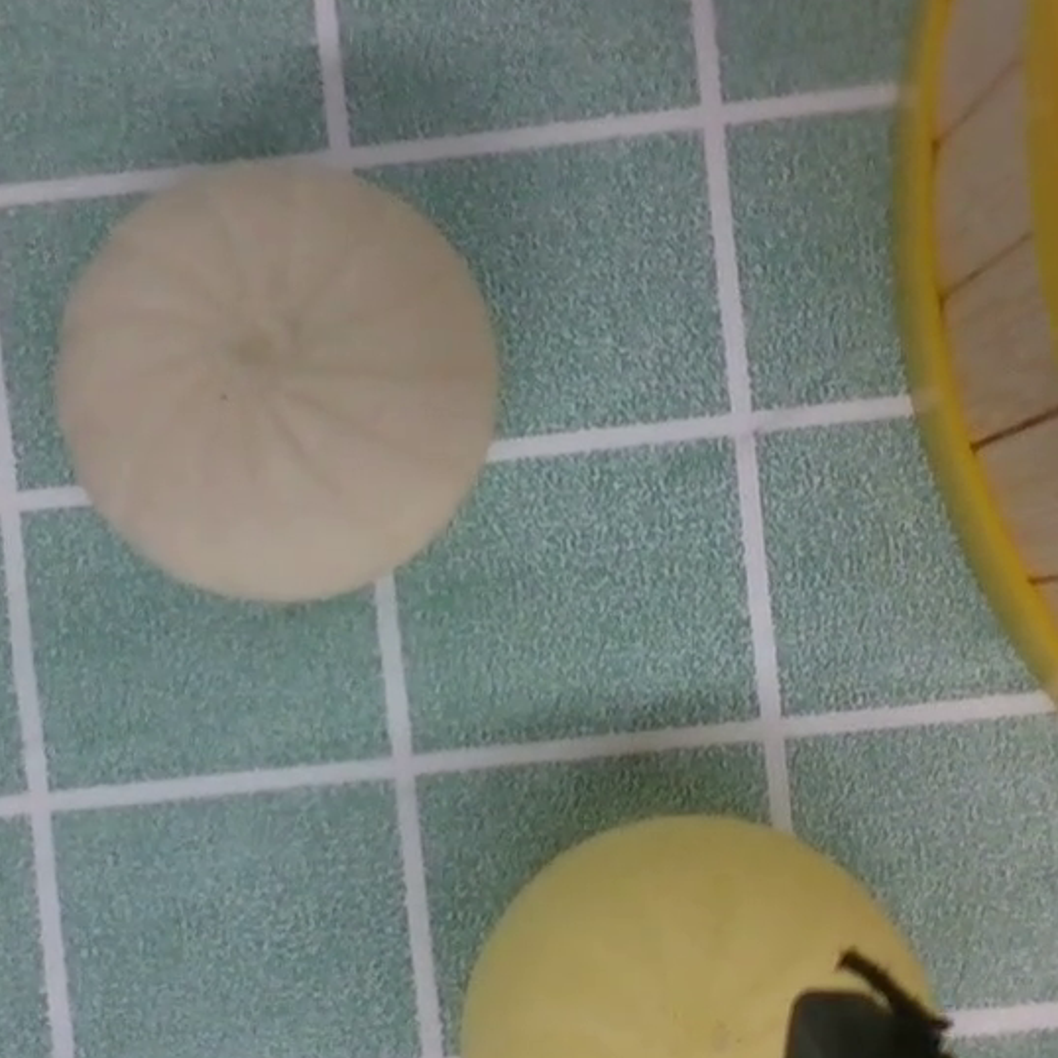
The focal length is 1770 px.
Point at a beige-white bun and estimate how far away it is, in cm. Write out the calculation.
Position in the image: (276, 378)
Opposite edges: (56, 380), (500, 380)
Span in pixels = 500 - 56 = 444 px
Real span: about 5.0 cm
Depth = focal length * real span / span in pixels = 1770 * 5.0 / 444 = 19.9 cm
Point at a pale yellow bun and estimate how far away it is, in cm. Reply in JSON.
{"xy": [653, 1053], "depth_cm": 18.7}
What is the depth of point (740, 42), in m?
0.219
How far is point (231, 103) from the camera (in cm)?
22.1
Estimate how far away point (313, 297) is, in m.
0.193
